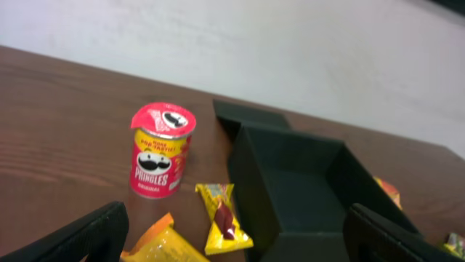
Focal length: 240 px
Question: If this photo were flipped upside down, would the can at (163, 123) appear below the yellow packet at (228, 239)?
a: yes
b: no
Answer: a: yes

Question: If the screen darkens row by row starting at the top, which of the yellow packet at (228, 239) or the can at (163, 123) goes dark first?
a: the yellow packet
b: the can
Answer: b: the can

